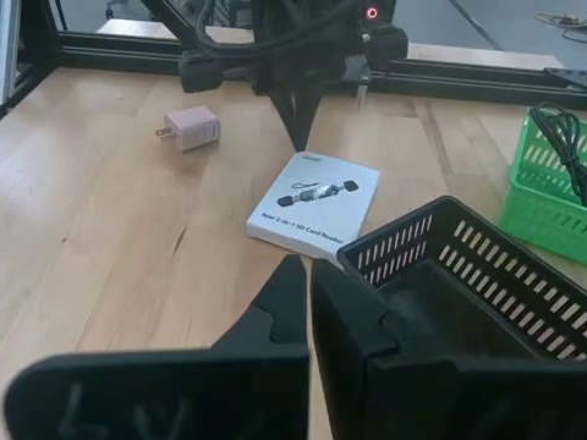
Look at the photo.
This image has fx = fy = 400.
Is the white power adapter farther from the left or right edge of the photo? Right
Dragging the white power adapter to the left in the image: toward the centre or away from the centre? Away from the centre
